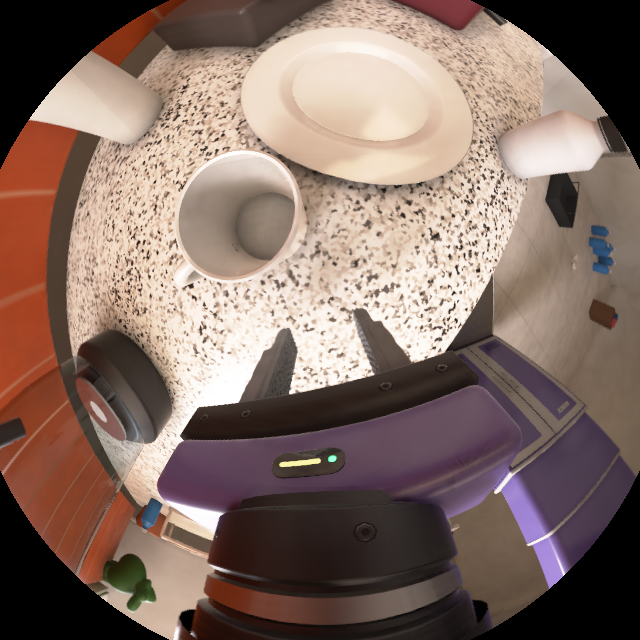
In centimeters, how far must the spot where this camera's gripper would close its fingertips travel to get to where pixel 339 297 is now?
4.6

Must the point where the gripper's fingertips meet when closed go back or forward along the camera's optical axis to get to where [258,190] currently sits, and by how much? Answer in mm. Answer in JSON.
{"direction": "back", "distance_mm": 24}

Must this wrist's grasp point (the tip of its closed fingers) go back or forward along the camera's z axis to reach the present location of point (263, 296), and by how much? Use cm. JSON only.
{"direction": "forward", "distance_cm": 2.8}

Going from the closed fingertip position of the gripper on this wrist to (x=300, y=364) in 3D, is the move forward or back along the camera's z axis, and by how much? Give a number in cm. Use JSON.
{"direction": "forward", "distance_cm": 5.5}

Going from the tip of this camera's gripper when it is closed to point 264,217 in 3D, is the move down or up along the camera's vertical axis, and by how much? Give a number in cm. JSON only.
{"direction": "up", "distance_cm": 10.7}

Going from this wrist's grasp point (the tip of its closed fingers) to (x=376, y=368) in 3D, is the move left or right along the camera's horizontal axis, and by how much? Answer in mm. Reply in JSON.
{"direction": "right", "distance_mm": 25}

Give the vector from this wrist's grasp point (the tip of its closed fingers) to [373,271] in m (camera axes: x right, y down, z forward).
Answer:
(0.050, -0.058, 0.019)

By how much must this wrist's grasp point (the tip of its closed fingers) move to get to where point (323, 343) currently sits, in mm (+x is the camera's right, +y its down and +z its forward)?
(0, 16, 46)

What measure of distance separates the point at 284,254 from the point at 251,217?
0.350 ft

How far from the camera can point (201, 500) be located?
3.6cm

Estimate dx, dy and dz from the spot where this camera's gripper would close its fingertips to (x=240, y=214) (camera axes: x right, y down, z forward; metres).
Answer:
(-0.081, -0.112, -0.006)

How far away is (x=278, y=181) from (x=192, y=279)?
0.331 feet

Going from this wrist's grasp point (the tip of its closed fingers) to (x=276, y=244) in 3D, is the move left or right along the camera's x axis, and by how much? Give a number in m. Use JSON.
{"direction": "left", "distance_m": 0.045}

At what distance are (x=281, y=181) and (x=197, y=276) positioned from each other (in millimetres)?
101

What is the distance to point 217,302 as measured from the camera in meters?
0.22

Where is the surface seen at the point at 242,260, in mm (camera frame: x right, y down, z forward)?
(-65, -50, 166)

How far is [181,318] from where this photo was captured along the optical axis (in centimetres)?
22.2

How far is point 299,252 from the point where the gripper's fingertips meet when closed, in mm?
80

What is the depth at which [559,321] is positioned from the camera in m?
1.18

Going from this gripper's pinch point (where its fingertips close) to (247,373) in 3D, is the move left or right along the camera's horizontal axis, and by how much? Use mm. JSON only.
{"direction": "left", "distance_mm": 93}
